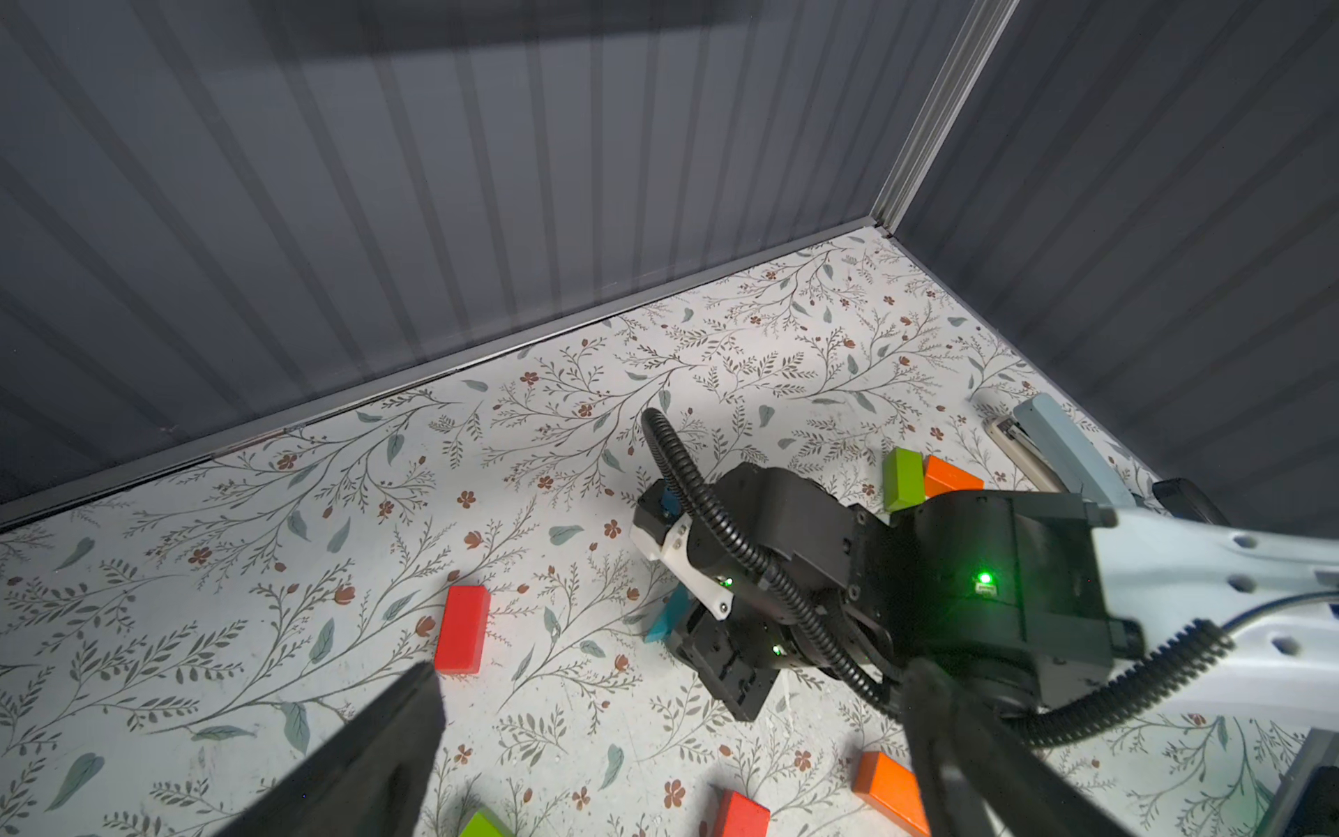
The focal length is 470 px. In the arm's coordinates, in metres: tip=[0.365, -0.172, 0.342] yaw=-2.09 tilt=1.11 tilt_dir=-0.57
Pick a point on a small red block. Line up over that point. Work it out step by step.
Small red block: at (457, 658)
Spot straight below the gripper: (622, 758)
Gap right in the picture ≈ -0.129 m
Gap up in the picture ≈ 0.057 m
Picture right, in the arm's axes = (cos(yaw), sin(yaw)) = (cos(-2.09), sin(-2.09)) = (-0.496, -0.868)
Picture up, in the arm's axes = (-sin(yaw), cos(yaw)) = (0.868, -0.496)
Move = gap right * picture right + gap up * picture up = -0.129 * (-0.496, -0.868) + 0.057 * (0.868, -0.496) = (0.113, 0.084) m
New position = tip + move = (0.365, -0.172) + (0.113, 0.084) = (0.478, -0.088) m
Length of the move = sqrt(0.113^2 + 0.084^2) = 0.141 m
Lined up before the move (within 0.02 m)? 0.141 >= 0.02, so no
